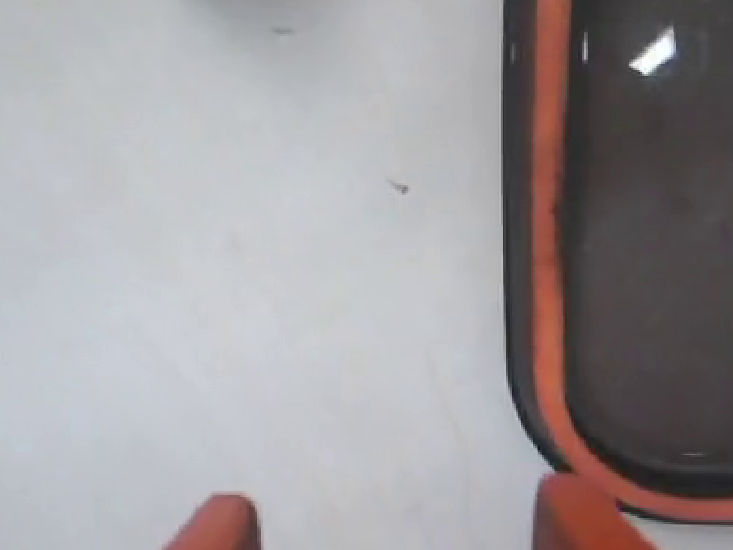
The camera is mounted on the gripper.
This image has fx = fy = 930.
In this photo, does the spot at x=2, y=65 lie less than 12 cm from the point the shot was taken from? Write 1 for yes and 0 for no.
0
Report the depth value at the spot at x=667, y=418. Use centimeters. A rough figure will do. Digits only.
21
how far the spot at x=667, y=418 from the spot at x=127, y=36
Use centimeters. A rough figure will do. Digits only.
14
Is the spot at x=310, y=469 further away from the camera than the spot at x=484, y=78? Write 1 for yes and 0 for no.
1
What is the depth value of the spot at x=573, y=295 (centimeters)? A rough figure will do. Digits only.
20
